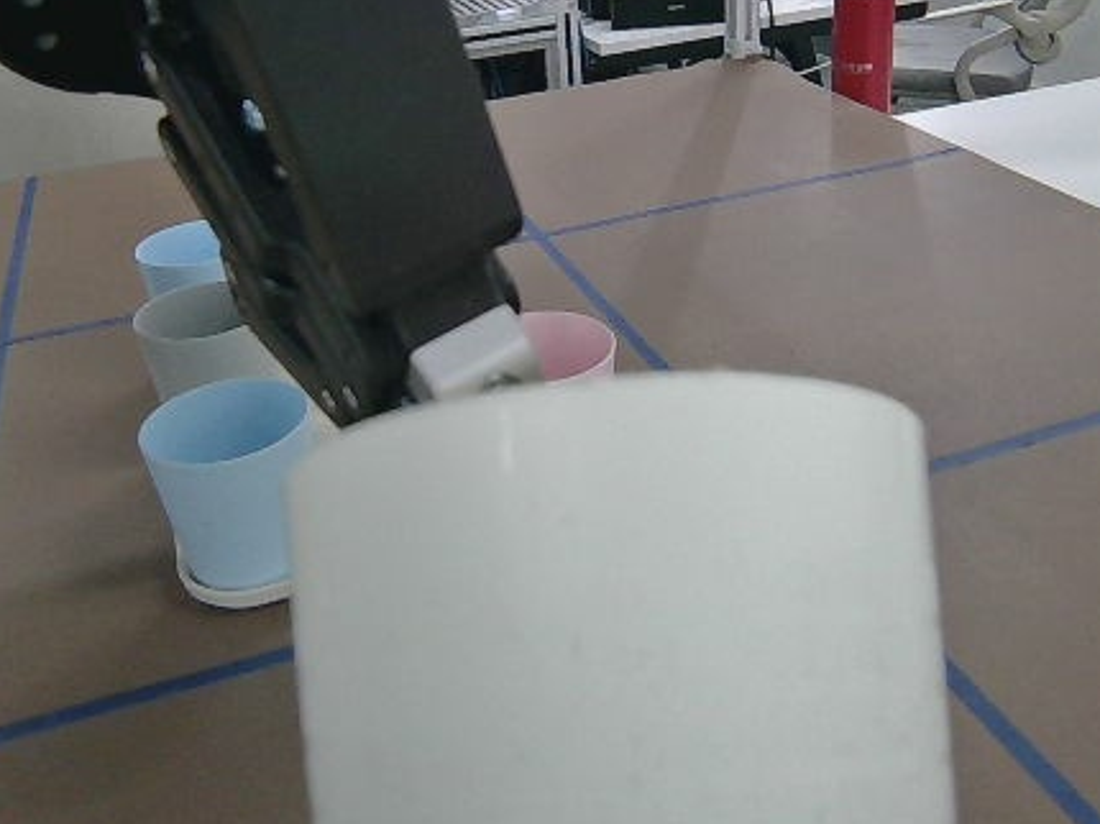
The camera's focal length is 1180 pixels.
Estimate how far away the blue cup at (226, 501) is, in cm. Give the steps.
Real span: about 9.7 cm
Opposite edges: (226, 380), (226, 589)
Span in the image = 589 - 380 = 209 px
Depth = focal length * real span / span in the image = 1180 * 9.7 / 209 = 54.8 cm
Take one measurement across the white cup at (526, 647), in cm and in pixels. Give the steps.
Real span: about 9.2 cm
Opposite edges: (297, 661), (938, 623)
Span in the image = sqrt((938 - 297)^2 + (661 - 623)^2) = 642 px
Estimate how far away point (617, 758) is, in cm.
14.6
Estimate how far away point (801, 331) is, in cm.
75.8
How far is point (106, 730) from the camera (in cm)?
48.6
